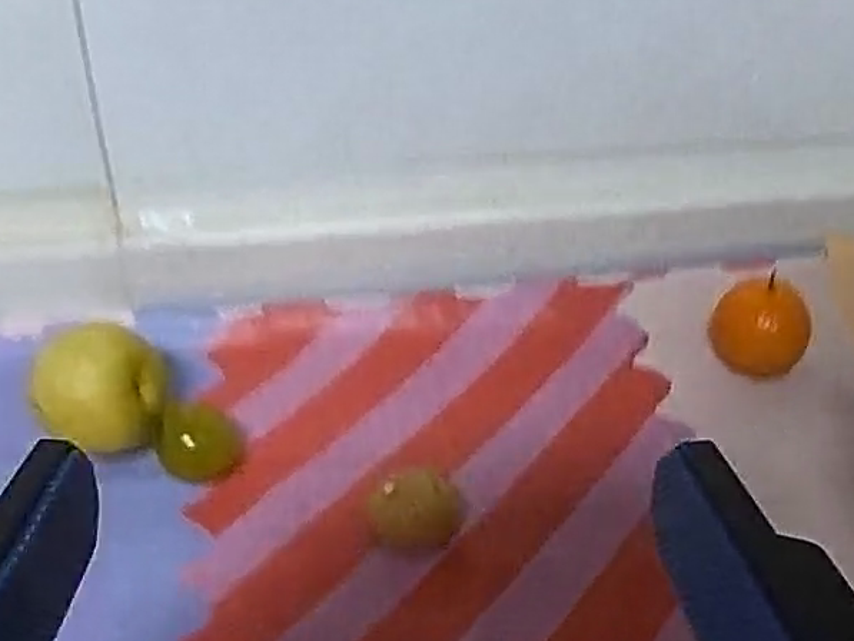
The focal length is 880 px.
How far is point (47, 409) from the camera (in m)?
0.283
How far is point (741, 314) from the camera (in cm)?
31.7
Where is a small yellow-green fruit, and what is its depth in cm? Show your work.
Pixel: (414, 508)
Edges: (365, 511), (464, 511)
Size in the image = 464 - 365 = 99 px
True size ≈ 3.1 cm
Distance from the camera = focal length · true size / size in the image = 880 · 3.1 / 99 = 27.6 cm
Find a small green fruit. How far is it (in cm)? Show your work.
Pixel: (199, 439)
Edges: (159, 432), (245, 456)
Size in the image = √((245 - 159)² + (456 - 432)²) = 89 px
True size ≈ 3.1 cm
Distance from the camera = focal length · true size / size in the image = 880 · 3.1 / 89 = 30.7 cm
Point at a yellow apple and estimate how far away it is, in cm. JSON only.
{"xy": [95, 387], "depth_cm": 28.3}
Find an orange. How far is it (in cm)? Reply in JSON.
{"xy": [760, 325], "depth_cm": 31.2}
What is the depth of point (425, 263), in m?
0.358
